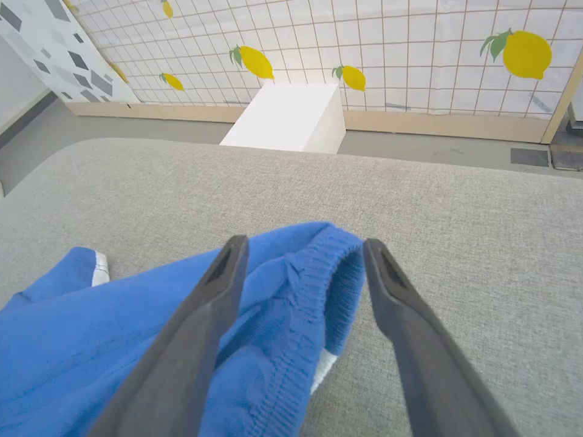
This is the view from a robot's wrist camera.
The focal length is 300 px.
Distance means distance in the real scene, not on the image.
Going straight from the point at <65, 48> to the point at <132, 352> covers 1262 millimeters.
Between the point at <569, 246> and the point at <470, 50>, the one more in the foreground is the point at <569, 246>.
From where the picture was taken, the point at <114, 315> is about 165 millimeters away.
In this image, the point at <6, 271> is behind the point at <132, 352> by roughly 138 millimeters.
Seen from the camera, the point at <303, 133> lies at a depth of 644 millimeters.
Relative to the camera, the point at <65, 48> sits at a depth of 996 millimeters.
